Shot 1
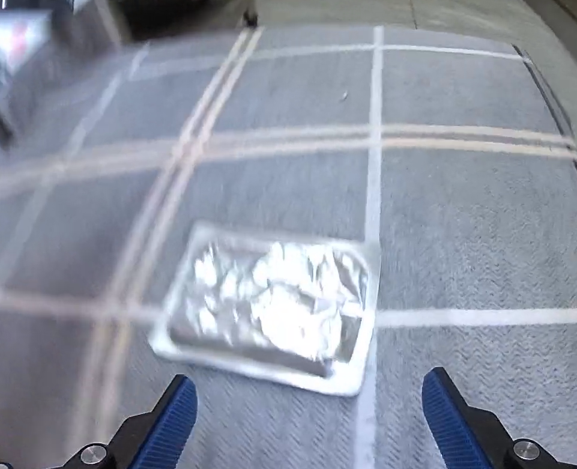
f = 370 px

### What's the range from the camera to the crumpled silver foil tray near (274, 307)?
About 5.8 inches

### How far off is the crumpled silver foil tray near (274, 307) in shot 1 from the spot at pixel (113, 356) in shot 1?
About 3.3 inches

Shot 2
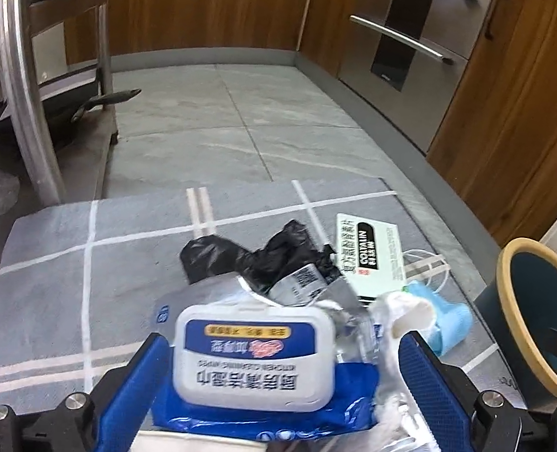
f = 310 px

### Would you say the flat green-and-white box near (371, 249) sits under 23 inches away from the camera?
Yes

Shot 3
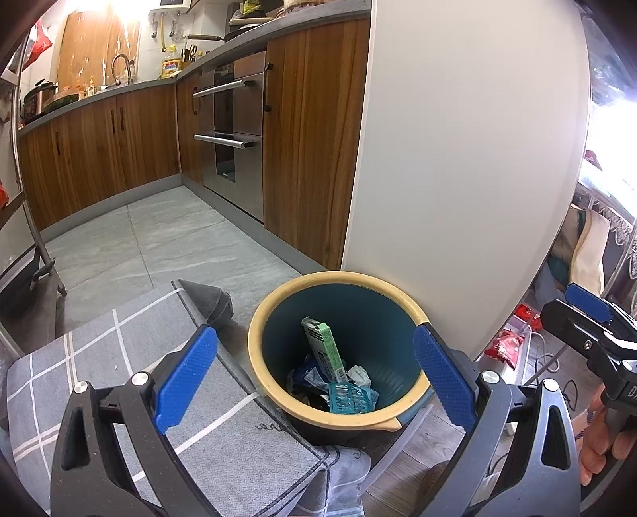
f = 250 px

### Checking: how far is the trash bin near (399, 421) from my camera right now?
About 8.4 inches

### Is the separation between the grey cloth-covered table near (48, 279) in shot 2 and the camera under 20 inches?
Yes

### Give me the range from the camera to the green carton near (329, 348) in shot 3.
About 14.8 inches

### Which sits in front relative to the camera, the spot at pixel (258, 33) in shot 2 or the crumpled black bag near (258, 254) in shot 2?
The crumpled black bag near (258, 254) in shot 2

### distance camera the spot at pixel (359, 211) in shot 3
About 15.4 inches

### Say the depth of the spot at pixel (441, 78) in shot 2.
About 27.0 inches

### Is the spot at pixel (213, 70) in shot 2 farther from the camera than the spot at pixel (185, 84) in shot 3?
Yes

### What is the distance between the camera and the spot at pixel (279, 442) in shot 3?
About 8.3 inches

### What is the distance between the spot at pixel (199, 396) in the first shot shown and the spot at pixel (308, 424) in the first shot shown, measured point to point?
About 1.8 inches

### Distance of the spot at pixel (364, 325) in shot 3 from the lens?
About 17.2 inches

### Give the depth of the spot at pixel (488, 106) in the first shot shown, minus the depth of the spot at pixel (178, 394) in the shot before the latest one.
2.3 inches

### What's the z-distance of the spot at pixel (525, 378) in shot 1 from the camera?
About 4.7 inches

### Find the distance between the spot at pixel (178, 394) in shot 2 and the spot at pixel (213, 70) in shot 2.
About 58.8 inches

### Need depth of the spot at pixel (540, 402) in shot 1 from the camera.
About 4.4 inches

